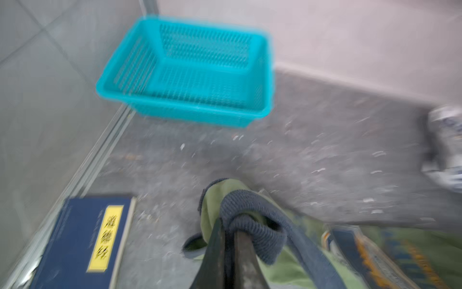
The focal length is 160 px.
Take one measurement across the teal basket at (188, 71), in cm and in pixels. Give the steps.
True size ≈ 35.6 cm
Opposite edges: (109, 59), (272, 83)
Size in pixels = √((272 − 109)² + (83 − 59)²) = 165 px
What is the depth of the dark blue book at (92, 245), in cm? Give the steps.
True size ≈ 12.8 cm
Opposite edges: (50, 235), (122, 253)
Size in pixels = √((122 − 50)² + (253 − 235)²) = 74 px
Depth = focal length × true size ÷ size in pixels = 160 × 12.8 ÷ 74 = 27.7 cm
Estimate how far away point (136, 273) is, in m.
0.275
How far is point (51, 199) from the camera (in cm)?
33.7
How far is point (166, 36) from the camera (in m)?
0.468
